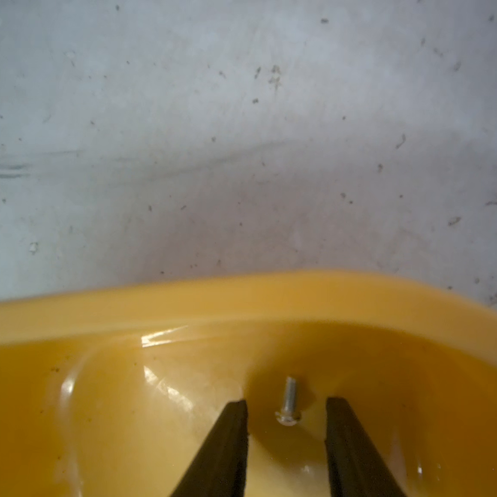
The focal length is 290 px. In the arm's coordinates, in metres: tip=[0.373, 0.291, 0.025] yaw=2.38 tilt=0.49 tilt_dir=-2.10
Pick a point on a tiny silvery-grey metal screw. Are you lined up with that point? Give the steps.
Tiny silvery-grey metal screw: at (287, 415)
Where the gripper would land: (287, 411)
Offset right in the picture ~ 0.000 m
Offset up in the picture ~ -0.001 m
Picture right, in the arm's axes = (cos(yaw), sin(yaw)) = (cos(2.38), sin(2.38)) = (-0.724, 0.690)
Picture up, in the arm's axes = (-sin(yaw), cos(yaw)) = (-0.690, -0.724)
Move = offset right * picture right + offset up * picture up = 0.000 * (-0.724, 0.690) + (-0.001) * (-0.690, -0.724) = (0.001, 0.001) m
New position = tip + move = (0.373, 0.291) + (0.001, 0.001) = (0.374, 0.292) m
Length of the move = sqrt(0.001**2 + 0.001**2) = 0.001 m
Lined up (within 0.02 m)? 0.001 < 0.02, so yes
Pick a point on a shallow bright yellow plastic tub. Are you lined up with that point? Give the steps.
Shallow bright yellow plastic tub: at (50, 404)
Where the gripper would land: (287, 411)
Offset right in the picture ~ -0.088 m
Offset up in the picture ~ -0.003 m
Picture right, in the arm's axes = (cos(yaw), sin(yaw)) = (cos(2.38), sin(2.38)) = (-0.724, 0.690)
Picture up, in the arm's axes = (-sin(yaw), cos(yaw)) = (-0.690, -0.724)
Move = offset right * picture right + offset up * picture up = -0.088 * (-0.724, 0.690) + (-0.003) * (-0.690, -0.724) = (0.066, -0.059) m
New position = tip + move = (0.373, 0.291) + (0.066, -0.059) = (0.439, 0.232) m
Length of the move = sqrt(0.066**2 + (-0.059)**2) = 0.089 m
Lined up (within 0.02 m)? 0.089 >= 0.02, so no
